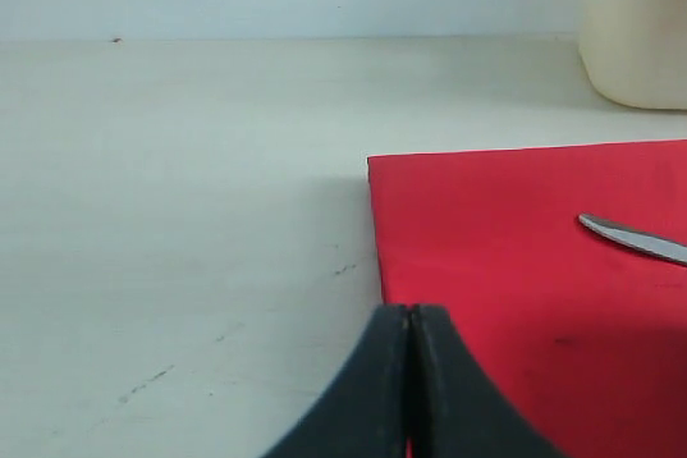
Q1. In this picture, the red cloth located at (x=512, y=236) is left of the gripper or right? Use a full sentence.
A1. Relative to the gripper, the red cloth located at (x=512, y=236) is on the right.

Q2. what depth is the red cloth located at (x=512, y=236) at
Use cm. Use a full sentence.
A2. In camera coordinates, the red cloth located at (x=512, y=236) has a depth of 37.6 centimeters.

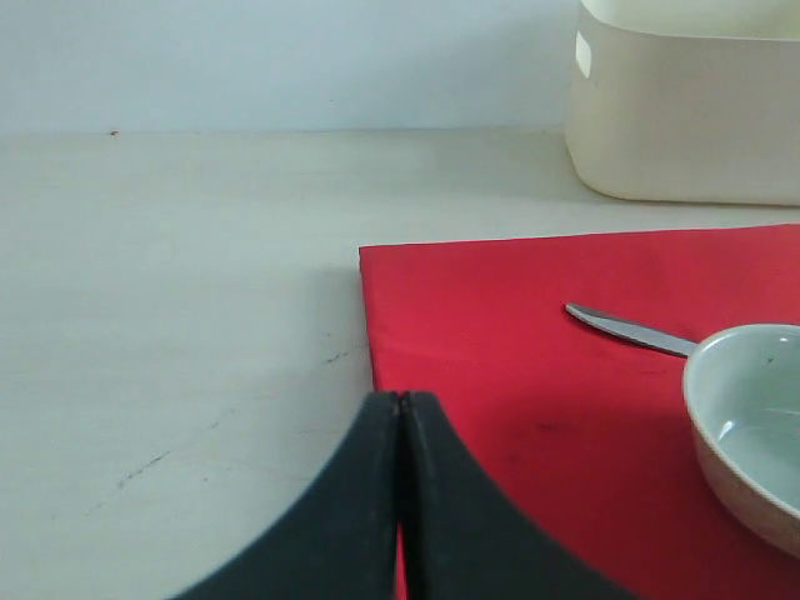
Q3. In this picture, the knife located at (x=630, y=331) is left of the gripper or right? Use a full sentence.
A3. Relative to the gripper, the knife located at (x=630, y=331) is on the right.

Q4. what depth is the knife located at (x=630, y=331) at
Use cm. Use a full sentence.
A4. In camera coordinates, the knife located at (x=630, y=331) has a depth of 36.5 centimeters.

